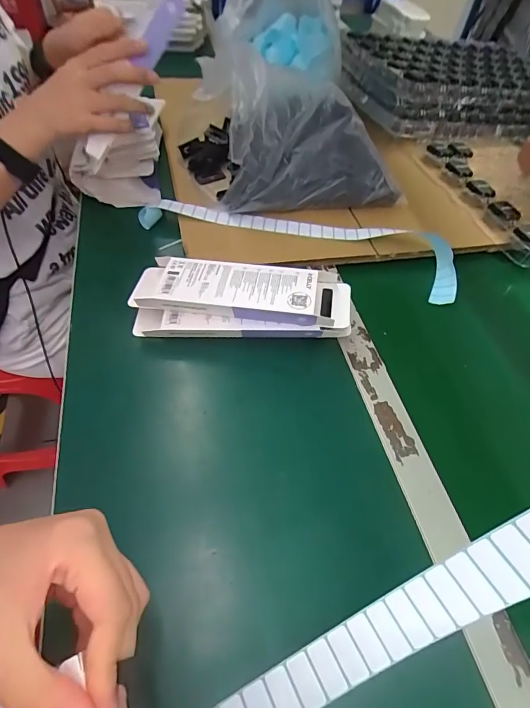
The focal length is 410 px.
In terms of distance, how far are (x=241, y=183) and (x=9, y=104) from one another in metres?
0.316

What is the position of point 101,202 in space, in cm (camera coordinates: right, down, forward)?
(-24.3, -22.4, 60.1)

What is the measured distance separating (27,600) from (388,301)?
1.929 ft

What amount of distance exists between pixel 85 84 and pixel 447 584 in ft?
1.884

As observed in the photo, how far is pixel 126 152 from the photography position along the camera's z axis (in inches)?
22.33

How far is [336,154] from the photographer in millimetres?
585

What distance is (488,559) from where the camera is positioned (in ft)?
0.703

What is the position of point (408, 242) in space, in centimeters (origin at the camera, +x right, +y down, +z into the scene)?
(20.0, -15.6, 56.5)

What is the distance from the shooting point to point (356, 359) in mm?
460

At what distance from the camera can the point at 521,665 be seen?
298 millimetres

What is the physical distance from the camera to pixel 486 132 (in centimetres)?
78.9

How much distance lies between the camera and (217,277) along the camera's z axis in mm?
441

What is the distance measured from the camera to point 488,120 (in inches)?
30.49

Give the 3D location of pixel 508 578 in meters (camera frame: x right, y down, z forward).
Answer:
(0.125, 0.115, 0.207)

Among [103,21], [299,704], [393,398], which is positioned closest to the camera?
[299,704]

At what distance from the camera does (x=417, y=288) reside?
62.4 centimetres

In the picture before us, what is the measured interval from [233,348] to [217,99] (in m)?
0.394

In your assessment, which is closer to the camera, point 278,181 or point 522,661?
point 522,661

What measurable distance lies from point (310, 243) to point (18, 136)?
16.17 inches

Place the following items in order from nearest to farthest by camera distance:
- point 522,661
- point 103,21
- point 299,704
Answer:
point 299,704 < point 522,661 < point 103,21

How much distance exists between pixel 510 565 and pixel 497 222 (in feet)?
1.887

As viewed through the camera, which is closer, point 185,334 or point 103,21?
point 185,334

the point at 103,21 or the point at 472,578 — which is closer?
the point at 472,578
